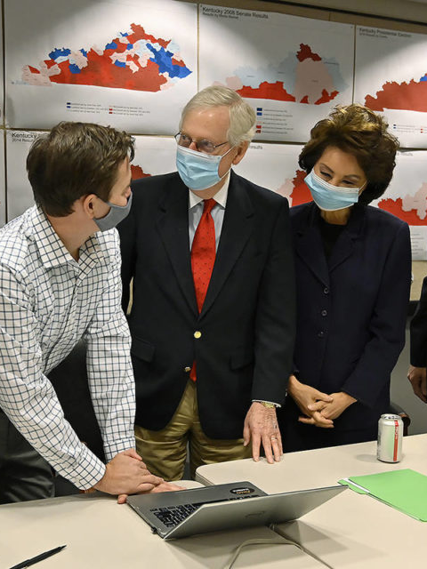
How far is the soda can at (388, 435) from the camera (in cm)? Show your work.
Edges: (392, 413), (388, 463)
True span ≈ 14.1 cm
Span in pixels = √((392 − 388)² + (463 − 413)²) = 50 px
Focal length ≈ 700 px
Depth = focal length × true span / span in pixels = 700 × 14.1 / 50 = 197.4 cm
